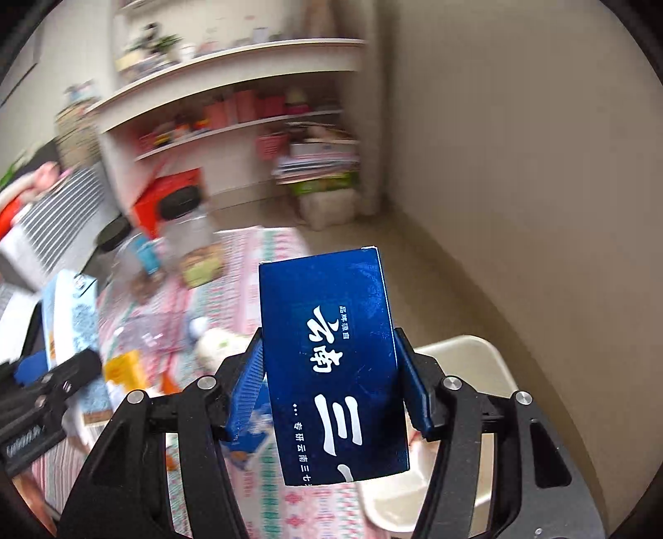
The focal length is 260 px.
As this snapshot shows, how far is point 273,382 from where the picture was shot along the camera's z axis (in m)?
0.093

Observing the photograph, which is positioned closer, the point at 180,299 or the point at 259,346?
the point at 259,346

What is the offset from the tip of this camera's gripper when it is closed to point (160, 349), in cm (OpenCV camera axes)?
(-27.7, 9.0, 19.9)

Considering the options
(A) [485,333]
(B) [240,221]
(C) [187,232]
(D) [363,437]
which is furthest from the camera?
(B) [240,221]

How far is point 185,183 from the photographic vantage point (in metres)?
0.891

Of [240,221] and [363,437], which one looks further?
[240,221]

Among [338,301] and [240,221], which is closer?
[338,301]

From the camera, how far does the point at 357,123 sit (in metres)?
0.865

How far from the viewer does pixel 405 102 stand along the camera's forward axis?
2.406 ft

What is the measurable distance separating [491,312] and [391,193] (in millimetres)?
643

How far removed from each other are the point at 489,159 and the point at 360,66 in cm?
56.4

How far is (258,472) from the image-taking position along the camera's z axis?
0.671 feet

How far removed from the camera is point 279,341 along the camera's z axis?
0.325ft

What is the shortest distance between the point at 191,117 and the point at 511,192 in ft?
4.085

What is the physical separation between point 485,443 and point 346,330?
1.261ft

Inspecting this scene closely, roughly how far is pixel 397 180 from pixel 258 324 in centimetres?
81.9

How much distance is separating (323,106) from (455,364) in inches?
42.52

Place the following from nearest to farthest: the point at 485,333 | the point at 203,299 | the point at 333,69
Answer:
the point at 203,299 → the point at 485,333 → the point at 333,69

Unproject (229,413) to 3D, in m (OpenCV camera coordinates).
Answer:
(-0.031, 0.043, 0.064)

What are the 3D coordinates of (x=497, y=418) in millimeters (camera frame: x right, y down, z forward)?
(53, 48, 59)

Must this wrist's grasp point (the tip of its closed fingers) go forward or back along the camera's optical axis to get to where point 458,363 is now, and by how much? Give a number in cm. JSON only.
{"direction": "forward", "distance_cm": 20.8}

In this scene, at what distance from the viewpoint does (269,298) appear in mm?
106

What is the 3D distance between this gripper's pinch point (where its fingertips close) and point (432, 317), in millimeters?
619

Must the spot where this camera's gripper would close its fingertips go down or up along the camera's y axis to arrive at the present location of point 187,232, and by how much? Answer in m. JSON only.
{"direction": "up", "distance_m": 0.100}

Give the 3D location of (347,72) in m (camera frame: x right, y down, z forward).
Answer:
(0.061, -0.777, 0.780)

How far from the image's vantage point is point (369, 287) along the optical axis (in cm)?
10.5

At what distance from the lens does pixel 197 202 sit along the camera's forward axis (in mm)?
365
